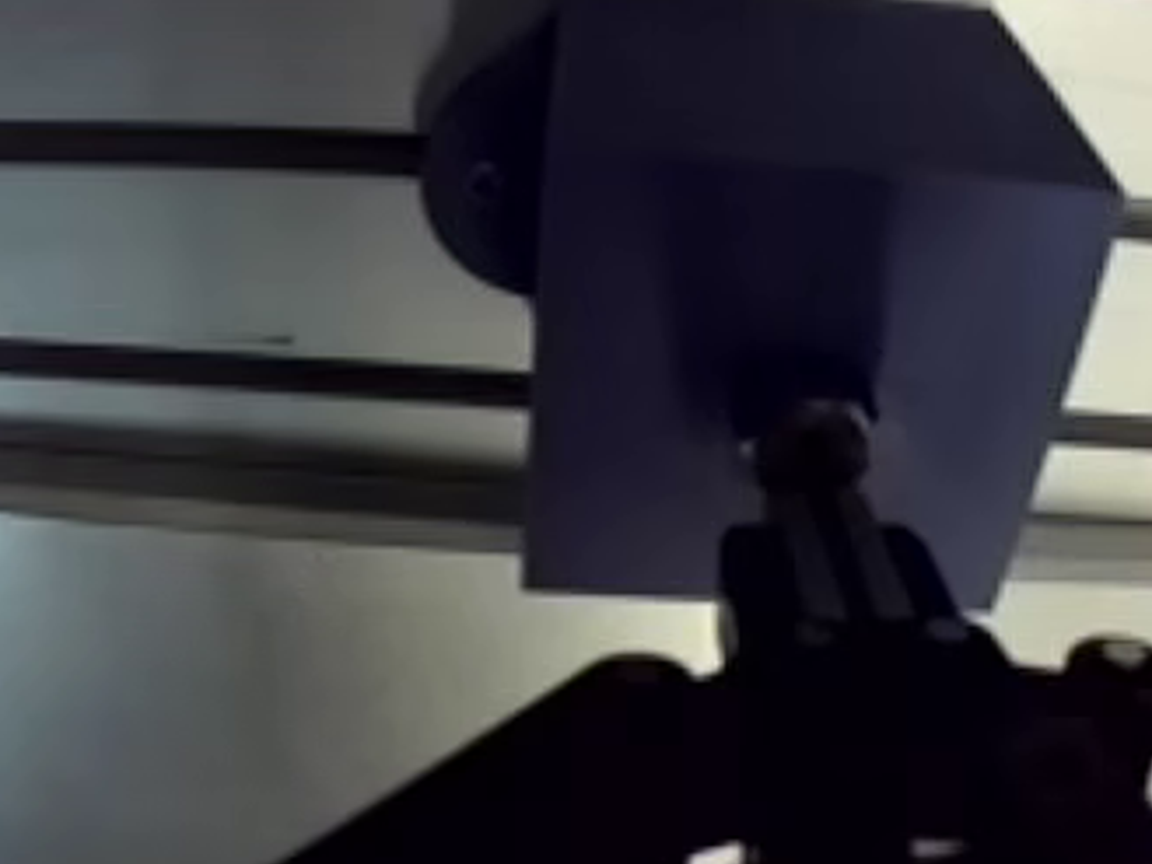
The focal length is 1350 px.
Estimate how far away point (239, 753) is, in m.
0.319
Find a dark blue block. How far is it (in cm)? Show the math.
Location: (828, 218)
Endpoints: (538, 280), (1087, 311)
Size in the image = √((1087 - 538)² + (311 - 280)²) = 550 px
True size ≈ 7.3 cm
Distance = focal length · true size / size in the image = 1350 · 7.3 / 550 = 17.9 cm
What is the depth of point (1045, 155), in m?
0.167
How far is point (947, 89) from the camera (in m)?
0.182
